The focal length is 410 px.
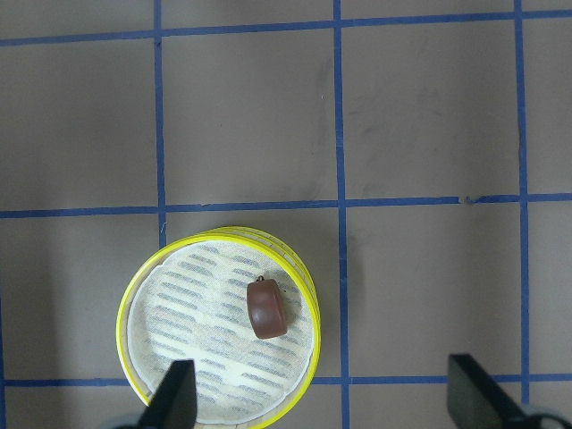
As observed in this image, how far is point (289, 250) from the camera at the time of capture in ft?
1.697

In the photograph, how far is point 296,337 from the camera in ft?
1.562

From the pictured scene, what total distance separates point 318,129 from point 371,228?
0.150m

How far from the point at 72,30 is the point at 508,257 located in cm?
66.1

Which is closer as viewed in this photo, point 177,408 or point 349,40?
point 177,408

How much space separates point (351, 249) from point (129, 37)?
16.41 inches

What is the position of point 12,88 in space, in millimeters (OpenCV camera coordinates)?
(-386, -172, 569)

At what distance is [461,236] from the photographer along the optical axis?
0.545 meters

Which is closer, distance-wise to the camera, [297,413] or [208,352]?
[208,352]

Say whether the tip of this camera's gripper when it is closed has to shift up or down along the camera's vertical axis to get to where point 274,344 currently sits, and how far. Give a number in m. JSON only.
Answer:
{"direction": "down", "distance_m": 0.097}

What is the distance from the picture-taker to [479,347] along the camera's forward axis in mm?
547

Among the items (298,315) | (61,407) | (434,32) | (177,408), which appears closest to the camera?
(177,408)

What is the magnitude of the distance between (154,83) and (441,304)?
19.18 inches

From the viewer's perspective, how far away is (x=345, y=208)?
55.1 centimetres

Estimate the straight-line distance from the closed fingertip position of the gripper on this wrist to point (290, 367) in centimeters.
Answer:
34.1

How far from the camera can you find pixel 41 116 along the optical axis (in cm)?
56.8

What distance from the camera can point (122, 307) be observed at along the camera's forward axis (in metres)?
0.452

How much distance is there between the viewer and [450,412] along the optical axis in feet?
0.470

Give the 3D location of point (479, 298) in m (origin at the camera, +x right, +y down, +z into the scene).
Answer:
(0.249, 0.115, 0.545)

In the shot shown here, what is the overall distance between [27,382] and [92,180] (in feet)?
0.984

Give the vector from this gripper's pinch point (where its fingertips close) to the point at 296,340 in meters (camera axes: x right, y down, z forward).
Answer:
(-0.005, 0.089, 0.317)

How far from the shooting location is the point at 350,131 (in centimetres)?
54.9

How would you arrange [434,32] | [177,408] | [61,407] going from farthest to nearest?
[61,407] → [434,32] → [177,408]

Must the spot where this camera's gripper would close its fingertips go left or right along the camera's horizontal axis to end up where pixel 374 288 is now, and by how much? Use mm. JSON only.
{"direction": "right", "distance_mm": 100}

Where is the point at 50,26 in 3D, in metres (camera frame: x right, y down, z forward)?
(-0.331, -0.255, 0.564)

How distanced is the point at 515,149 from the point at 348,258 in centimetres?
26.0
